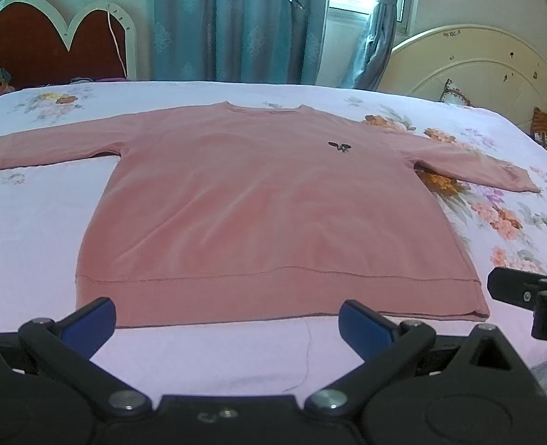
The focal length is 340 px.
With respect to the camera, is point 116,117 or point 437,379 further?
point 116,117

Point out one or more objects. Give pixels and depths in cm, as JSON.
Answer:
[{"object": "small dark emblem", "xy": [339, 147], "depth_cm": 61.2}, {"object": "red headboard", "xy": [53, 41], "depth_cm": 138.1}, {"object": "pink sweater", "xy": [269, 212], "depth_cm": 42.0}]

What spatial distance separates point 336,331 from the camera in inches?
11.80

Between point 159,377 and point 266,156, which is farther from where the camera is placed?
point 266,156

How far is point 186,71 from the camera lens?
155.7 centimetres

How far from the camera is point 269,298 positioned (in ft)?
1.04

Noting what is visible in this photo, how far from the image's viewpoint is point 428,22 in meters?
1.52

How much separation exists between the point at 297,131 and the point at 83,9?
5.033 feet

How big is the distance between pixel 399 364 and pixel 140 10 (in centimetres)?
187.2

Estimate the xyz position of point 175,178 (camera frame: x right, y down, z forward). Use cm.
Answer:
(-13.3, -6.0, 45.5)

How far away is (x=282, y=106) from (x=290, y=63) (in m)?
0.95

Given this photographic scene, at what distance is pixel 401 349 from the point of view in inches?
3.28

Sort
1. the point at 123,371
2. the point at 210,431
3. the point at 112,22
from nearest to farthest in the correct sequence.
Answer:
the point at 210,431, the point at 123,371, the point at 112,22

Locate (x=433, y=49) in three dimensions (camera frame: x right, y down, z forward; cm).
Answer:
(90.7, -92.9, 155.3)

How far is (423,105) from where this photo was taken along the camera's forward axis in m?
0.93

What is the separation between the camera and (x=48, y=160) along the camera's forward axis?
462 mm

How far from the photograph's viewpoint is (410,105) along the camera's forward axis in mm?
902

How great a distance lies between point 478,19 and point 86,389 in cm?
222.4
